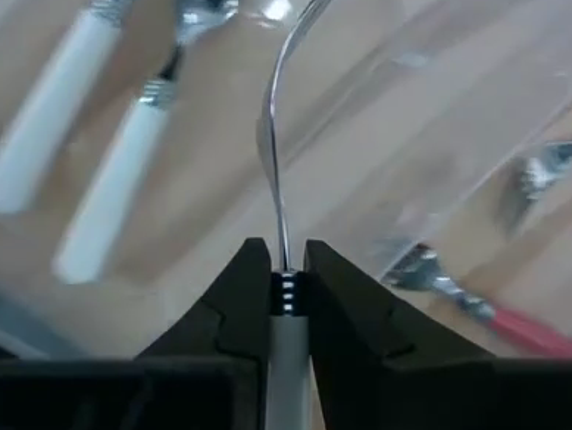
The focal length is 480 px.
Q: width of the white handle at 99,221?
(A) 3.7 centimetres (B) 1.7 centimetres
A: B
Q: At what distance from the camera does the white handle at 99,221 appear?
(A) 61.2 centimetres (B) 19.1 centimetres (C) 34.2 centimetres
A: B
